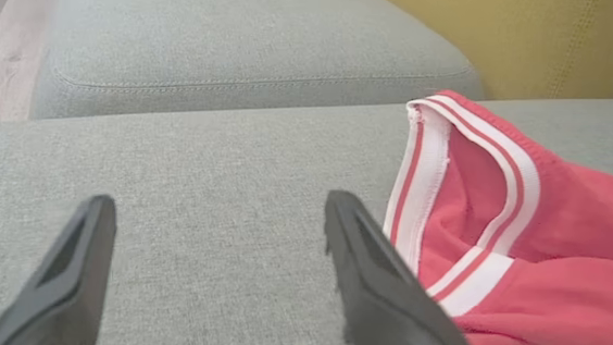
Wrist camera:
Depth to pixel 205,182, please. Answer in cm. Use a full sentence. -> Pixel 205,182 sits 32.6 centimeters from the camera.
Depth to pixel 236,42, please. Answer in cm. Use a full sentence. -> Pixel 236,42 sits 62.7 centimeters from the camera.
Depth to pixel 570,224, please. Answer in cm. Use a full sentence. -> Pixel 570,224 sits 26.8 centimeters from the camera.
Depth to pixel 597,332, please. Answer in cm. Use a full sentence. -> Pixel 597,332 sits 22.5 centimeters from the camera.
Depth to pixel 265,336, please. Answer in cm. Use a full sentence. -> Pixel 265,336 sits 23.4 centimeters from the camera.
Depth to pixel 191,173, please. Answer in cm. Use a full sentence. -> Pixel 191,173 sits 33.4 centimeters from the camera.
